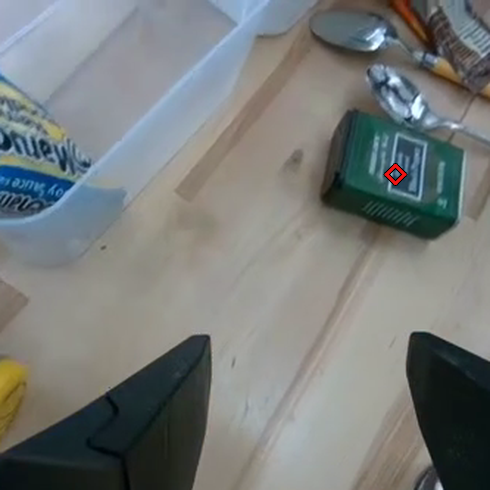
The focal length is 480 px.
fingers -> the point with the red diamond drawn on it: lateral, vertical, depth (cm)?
You'd move 6.6 cm right, 1.1 cm up and 19.5 cm forward.
